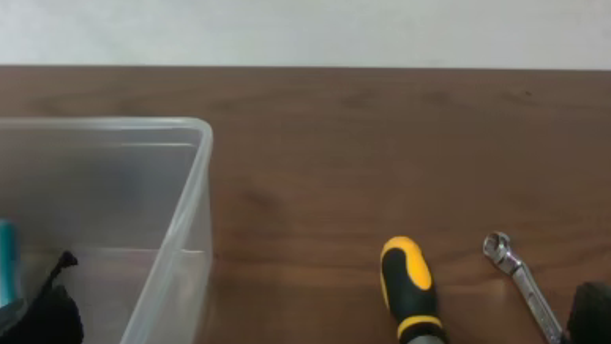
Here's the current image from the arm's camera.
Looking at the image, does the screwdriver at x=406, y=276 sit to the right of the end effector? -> Yes.
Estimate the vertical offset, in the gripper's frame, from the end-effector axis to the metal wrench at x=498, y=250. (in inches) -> Down: 5.4 inches.
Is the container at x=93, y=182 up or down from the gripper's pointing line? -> Down.
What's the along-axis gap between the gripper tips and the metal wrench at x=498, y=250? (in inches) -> 8.1 inches.
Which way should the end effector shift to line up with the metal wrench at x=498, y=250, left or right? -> Right.
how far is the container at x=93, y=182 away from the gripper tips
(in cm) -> 25.7 centimeters.
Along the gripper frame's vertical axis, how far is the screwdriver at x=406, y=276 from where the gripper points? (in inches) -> Down: 4.7 inches.
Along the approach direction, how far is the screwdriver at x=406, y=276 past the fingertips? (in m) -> 0.159 meters.
